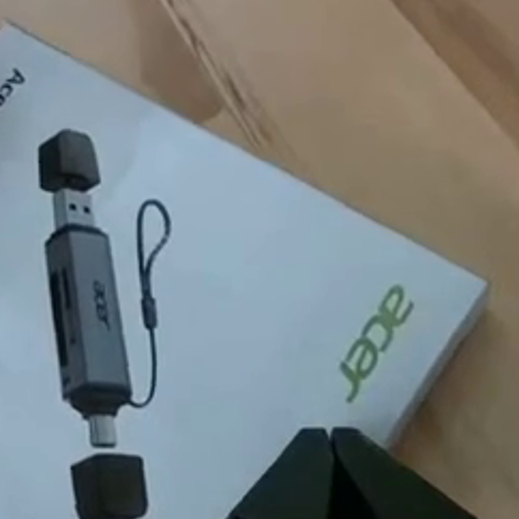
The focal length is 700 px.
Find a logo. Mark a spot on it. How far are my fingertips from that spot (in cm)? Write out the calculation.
Where the fingertips would meet: pixel (346, 468), depth ≈ 11.0 cm
Logo: pixel (374, 346), depth ≈ 10.6 cm
Forward = object depth - fingertip depth = 10.6 - 11.0 = -0.4 cm
Right of the fingertips ≈ 0.4 cm
Down from the fingertips ≈ -1.9 cm
Straight-line distance = √(forward² + right² + down²) = √((-0.4)² + 0.4² + (-1.9)²) = 2.0 cm
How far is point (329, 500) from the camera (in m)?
0.080
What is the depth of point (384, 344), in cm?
10.5
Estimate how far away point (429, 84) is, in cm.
13.0
